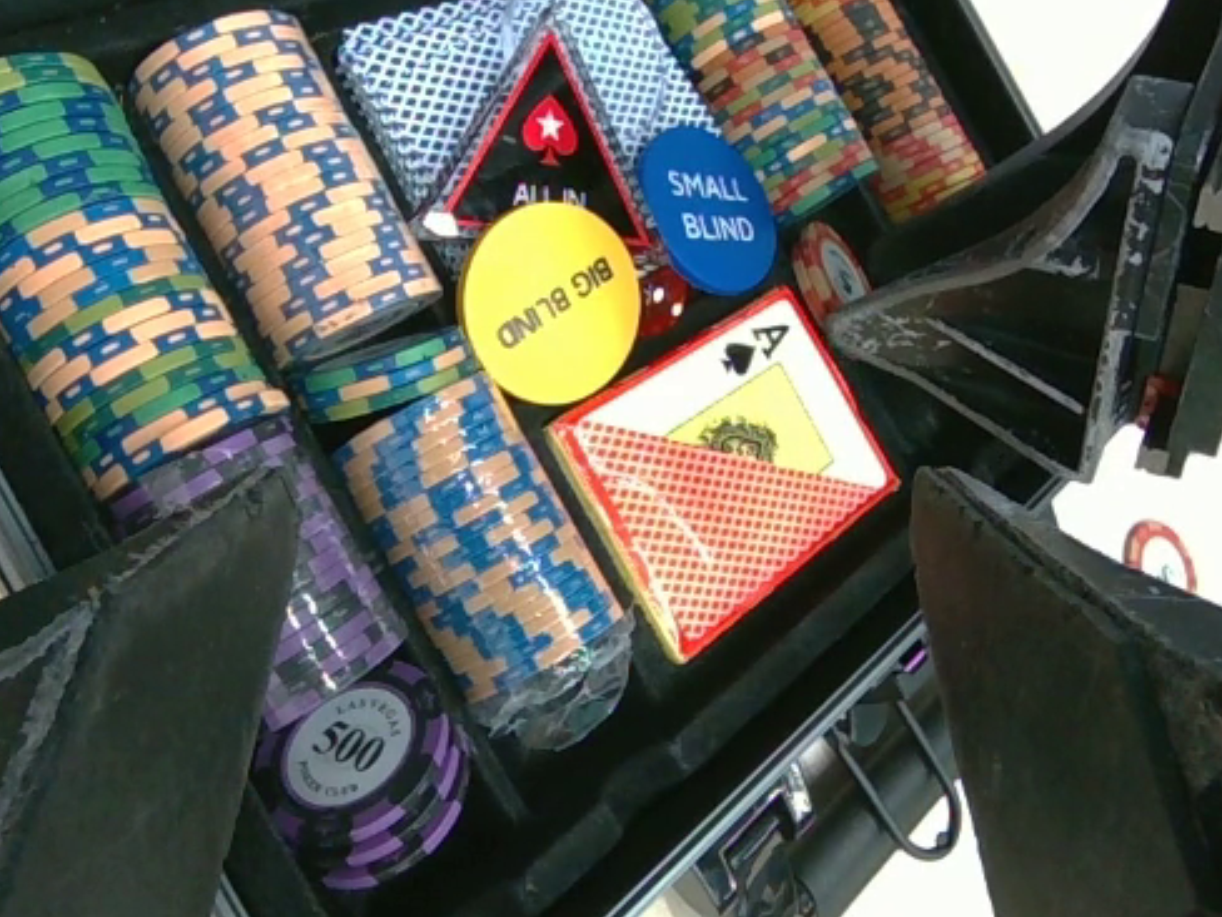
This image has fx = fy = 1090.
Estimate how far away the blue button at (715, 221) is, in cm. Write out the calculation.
Actual size ≈ 4.8 cm
Opposite edges: (679, 129), (743, 292)
Size in pixels = √((743 − 679)² + (292 − 129)²) = 175 px
Distance = focal length × actual size ÷ size in pixels = 1090 × 4.8 ÷ 175 = 29.9 cm
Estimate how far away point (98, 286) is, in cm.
19.4
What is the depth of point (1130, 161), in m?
0.21
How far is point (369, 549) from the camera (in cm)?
21.6
